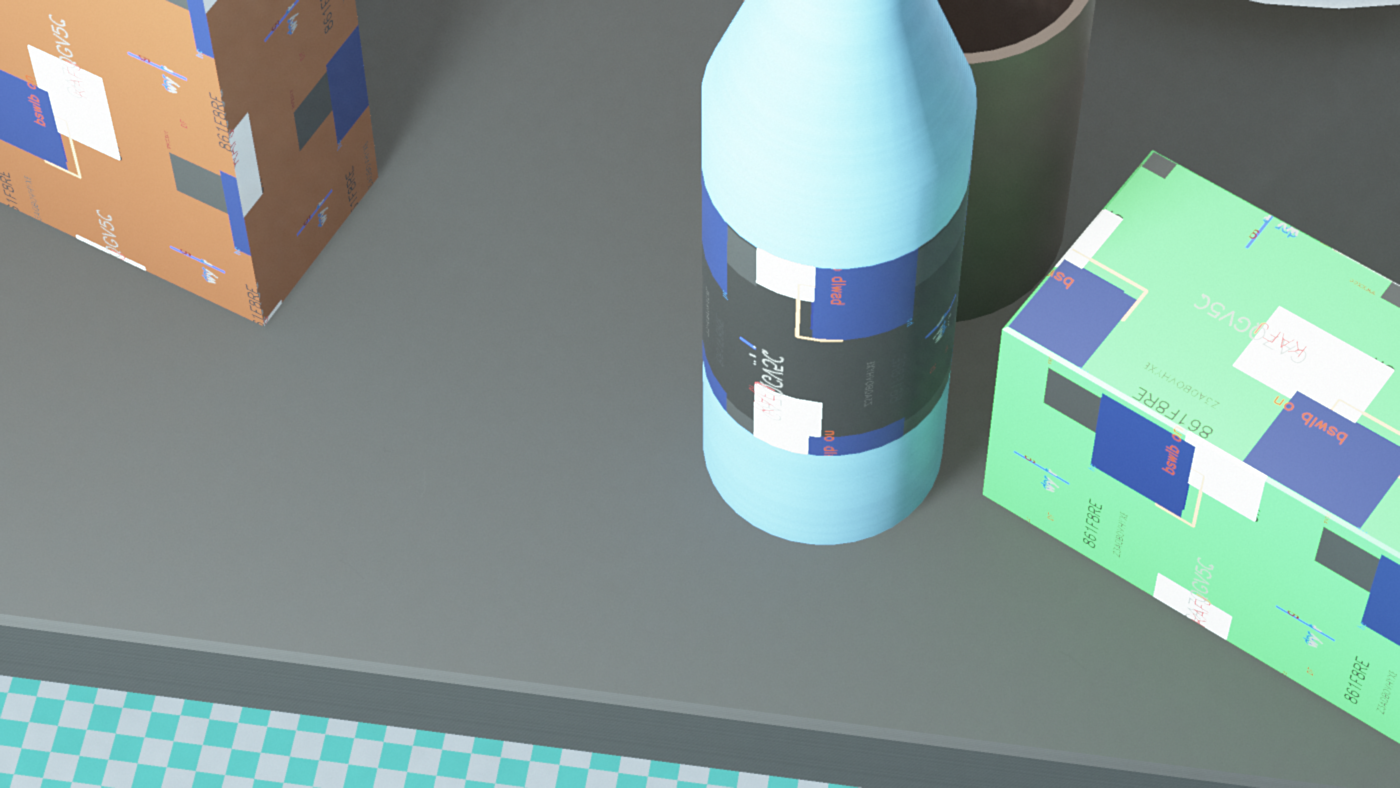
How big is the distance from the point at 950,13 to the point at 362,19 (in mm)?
166

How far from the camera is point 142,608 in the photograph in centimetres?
84.6

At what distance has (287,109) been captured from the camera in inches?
33.49

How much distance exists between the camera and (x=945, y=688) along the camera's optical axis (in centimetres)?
83.3

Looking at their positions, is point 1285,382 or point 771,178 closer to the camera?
point 771,178

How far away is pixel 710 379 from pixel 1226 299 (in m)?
0.123

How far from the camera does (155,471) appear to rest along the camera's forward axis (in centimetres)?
86.8

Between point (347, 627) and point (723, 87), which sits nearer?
point (723, 87)

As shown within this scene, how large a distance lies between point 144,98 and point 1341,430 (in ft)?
0.962

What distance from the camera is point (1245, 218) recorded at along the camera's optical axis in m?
0.821

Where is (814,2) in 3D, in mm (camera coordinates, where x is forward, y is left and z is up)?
(711, -23, 80)

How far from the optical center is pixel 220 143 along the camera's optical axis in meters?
0.832

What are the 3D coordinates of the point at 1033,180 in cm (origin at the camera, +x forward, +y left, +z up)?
(85.6, -8.2, 5.3)

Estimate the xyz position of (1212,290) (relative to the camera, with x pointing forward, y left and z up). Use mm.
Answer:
(809, -119, 24)

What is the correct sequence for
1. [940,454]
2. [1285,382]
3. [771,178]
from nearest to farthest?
[771,178], [1285,382], [940,454]

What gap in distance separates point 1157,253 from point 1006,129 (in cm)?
4.8

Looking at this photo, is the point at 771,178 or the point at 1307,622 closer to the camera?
the point at 771,178

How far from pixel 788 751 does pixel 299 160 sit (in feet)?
0.628

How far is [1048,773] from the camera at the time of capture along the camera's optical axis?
829mm

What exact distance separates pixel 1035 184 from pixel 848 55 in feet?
0.489

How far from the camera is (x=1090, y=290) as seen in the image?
809 millimetres

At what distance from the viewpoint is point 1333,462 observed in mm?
782

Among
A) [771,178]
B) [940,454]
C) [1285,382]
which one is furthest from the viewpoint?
[940,454]
